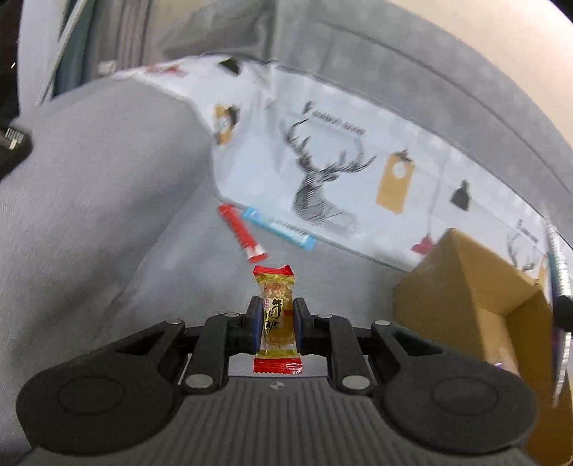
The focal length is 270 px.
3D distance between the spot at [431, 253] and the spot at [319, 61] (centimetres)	41.9
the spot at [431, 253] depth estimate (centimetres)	32.7
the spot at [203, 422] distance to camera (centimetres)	4.6
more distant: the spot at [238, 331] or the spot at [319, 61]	spot at [319, 61]
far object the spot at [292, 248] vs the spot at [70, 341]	spot at [292, 248]
